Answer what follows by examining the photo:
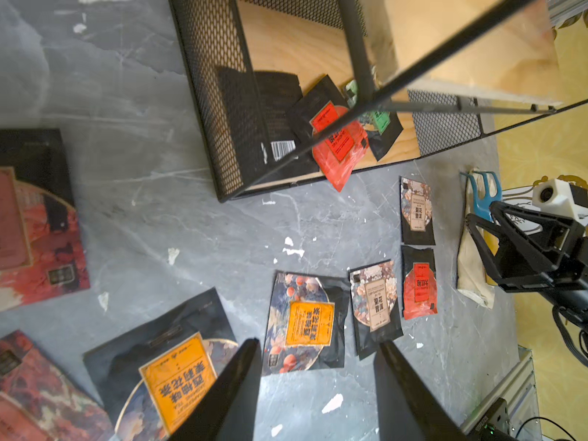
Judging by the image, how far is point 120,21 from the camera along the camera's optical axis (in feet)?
0.586

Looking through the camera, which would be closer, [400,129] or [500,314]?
[400,129]

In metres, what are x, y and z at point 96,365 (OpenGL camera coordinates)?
(-0.117, -0.080, -0.159)

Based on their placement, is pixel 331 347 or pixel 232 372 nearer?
pixel 232 372

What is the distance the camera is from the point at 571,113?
49.3 centimetres

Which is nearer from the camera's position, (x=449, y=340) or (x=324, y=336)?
(x=324, y=336)

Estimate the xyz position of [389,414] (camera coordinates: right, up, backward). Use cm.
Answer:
(3.1, -5.8, -7.7)

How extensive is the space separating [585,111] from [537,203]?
0.441m

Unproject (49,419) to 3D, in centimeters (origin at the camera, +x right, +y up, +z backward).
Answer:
(-13.1, -10.1, -14.7)

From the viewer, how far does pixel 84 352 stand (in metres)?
0.158

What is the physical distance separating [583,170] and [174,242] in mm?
788

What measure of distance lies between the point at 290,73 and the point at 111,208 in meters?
0.180

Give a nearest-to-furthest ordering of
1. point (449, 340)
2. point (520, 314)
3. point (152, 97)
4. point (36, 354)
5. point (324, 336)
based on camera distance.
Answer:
point (36, 354)
point (152, 97)
point (324, 336)
point (449, 340)
point (520, 314)

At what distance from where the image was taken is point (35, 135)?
0.490ft

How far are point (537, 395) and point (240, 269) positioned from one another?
2.674 ft

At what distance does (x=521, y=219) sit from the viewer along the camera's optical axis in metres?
0.251

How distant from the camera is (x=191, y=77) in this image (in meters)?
0.196

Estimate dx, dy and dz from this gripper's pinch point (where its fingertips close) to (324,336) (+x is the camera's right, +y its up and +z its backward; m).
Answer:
(0.023, -0.058, -0.146)

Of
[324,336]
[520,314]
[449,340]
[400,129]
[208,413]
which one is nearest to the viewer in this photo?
[208,413]

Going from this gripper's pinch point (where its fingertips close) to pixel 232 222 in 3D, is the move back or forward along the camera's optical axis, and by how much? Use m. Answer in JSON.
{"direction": "forward", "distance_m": 0.112}

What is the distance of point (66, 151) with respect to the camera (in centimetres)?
16.0

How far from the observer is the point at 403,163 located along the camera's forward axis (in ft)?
1.134

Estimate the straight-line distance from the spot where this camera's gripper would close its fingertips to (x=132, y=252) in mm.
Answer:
140

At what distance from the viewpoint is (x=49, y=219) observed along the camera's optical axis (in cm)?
15.2

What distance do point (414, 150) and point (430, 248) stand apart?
143mm

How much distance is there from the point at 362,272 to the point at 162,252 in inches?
7.83

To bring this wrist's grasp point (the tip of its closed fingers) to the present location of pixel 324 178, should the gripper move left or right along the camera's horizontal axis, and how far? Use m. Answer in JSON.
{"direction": "right", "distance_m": 0.025}
